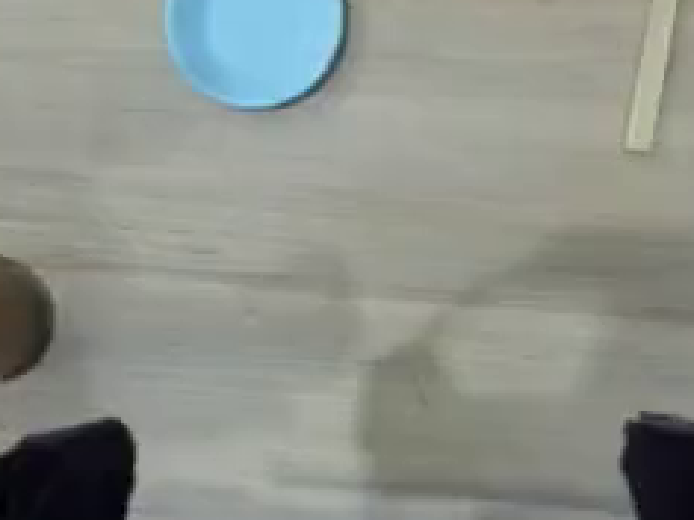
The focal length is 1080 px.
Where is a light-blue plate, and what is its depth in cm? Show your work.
Location: (255, 1)
Endpoints: (166, 17), (344, 17)
Apparent size = 344 − 166 = 178 px
Real size ≈ 7.8 cm
Depth = focal length × real size ÷ apparent size = 1080 × 7.8 ÷ 178 = 47.3 cm
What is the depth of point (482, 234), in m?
0.49
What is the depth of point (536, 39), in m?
0.48
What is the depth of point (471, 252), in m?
0.49
